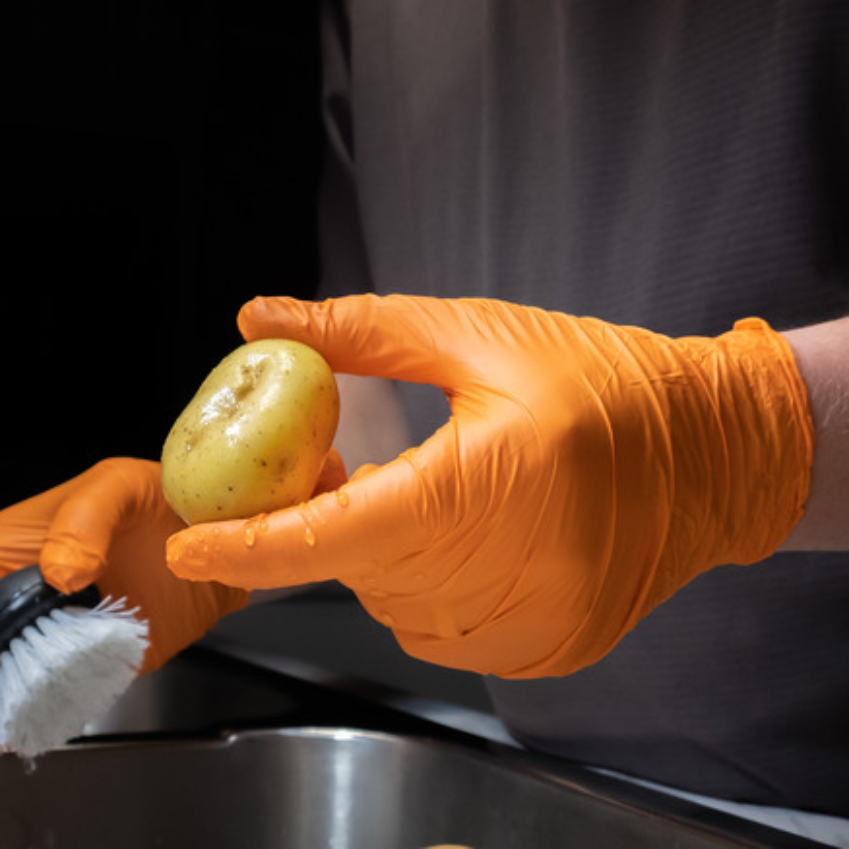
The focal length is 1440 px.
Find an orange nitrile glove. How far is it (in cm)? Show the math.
Pixel: (530, 477)
Opposite edges: (169, 541), (809, 442)
Size in the image = sqrt((809 - 169)**2 + (541 - 442)**2) = 648 px
Physical size ~ 19.9 cm
Depth = focal length * physical size / size in the image = 1440 * 19.9 / 648 = 44.2 cm
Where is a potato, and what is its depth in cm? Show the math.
Pixel: (252, 433)
Opposite edges: (181, 516), (320, 355)
Size in the image = sqrt((320 - 181)**2 + (516 - 355)**2) = 213 px
Physical size ~ 6.4 cm
Depth = focal length * physical size / size in the image = 1440 * 6.4 / 213 = 43.3 cm
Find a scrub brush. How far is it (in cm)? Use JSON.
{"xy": [45, 660], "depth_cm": 50.4}
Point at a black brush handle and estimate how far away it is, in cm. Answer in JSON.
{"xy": [4, 625], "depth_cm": 52.1}
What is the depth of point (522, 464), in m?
0.419
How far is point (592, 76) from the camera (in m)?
0.657
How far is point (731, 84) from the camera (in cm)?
60.9
